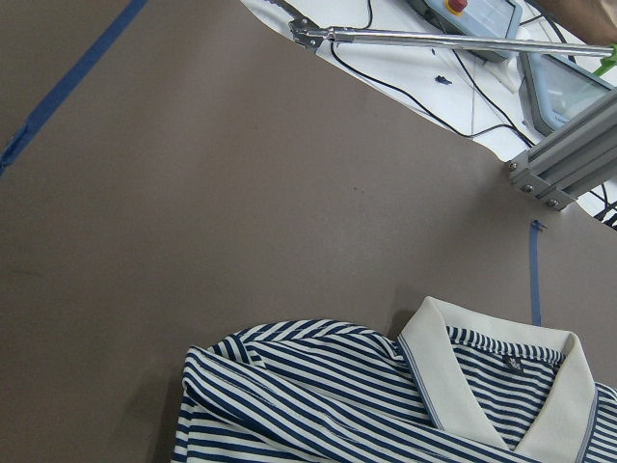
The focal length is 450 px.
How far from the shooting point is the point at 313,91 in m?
0.389

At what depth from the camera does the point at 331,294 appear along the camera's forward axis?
0.307m

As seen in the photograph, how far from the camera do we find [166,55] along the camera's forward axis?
336 mm

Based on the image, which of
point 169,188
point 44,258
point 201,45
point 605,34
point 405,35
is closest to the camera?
point 44,258

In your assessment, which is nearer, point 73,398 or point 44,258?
point 73,398

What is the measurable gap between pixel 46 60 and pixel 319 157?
19.8 centimetres

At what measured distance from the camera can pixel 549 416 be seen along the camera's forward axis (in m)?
0.333

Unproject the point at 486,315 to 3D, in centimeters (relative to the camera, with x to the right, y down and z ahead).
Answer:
(13.6, 6.3, 34.4)

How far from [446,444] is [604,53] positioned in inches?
32.57

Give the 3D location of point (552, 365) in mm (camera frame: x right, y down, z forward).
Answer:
(196, 105, 359)

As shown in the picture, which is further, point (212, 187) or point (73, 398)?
point (212, 187)

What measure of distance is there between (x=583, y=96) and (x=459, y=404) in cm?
74.6

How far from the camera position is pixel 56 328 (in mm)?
227

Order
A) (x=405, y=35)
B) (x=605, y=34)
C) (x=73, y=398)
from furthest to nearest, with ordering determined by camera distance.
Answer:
1. (x=605, y=34)
2. (x=405, y=35)
3. (x=73, y=398)

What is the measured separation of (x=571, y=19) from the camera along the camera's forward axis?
1007mm

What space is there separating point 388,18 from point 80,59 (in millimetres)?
533

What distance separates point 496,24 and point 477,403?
0.705 metres

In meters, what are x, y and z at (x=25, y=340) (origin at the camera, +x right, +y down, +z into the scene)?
(-0.139, 0.052, 0.218)

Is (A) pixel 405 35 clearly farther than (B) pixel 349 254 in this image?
Yes

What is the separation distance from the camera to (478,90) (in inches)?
28.28

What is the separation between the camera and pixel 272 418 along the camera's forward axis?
0.767ft

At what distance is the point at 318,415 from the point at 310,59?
30.2 cm

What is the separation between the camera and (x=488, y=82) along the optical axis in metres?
0.742
